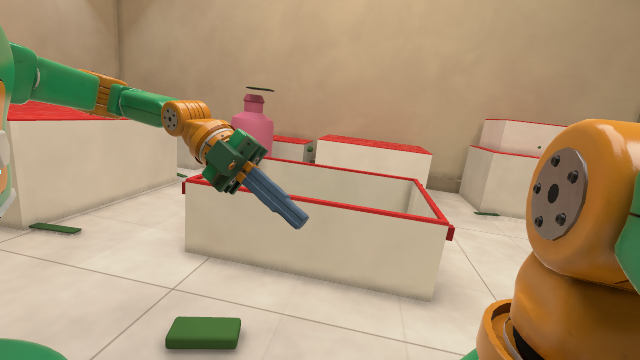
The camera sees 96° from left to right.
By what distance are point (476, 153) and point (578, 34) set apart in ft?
3.449

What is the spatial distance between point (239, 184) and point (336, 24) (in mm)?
2186

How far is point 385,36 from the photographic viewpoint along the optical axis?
2.177 meters

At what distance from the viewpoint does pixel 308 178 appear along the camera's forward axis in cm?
140.8

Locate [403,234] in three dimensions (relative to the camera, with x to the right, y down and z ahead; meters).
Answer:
(0.233, 0.152, 0.806)

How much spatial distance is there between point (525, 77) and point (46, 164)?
2.731 m

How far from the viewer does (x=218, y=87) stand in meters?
2.483

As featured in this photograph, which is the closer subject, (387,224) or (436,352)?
(436,352)

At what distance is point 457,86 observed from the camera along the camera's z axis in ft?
7.096

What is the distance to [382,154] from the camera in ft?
5.976

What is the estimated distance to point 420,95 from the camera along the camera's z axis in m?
2.220

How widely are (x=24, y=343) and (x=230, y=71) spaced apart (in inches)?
94.93

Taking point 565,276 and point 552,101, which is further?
point 552,101

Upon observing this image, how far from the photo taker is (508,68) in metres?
2.082

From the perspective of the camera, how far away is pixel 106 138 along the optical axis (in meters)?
1.204

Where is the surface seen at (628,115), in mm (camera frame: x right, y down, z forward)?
(2149, -449, 2015)

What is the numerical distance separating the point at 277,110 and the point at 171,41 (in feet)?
3.575

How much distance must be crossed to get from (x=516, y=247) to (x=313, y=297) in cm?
105.8

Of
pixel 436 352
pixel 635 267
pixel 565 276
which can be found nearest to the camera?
pixel 635 267

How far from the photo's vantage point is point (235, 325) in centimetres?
61.9

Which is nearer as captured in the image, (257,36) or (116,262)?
(116,262)

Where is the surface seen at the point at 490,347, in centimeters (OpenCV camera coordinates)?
(6.3, 6.2, 10.7)

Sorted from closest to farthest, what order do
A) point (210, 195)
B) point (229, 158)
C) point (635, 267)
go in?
point (635, 267) → point (229, 158) → point (210, 195)
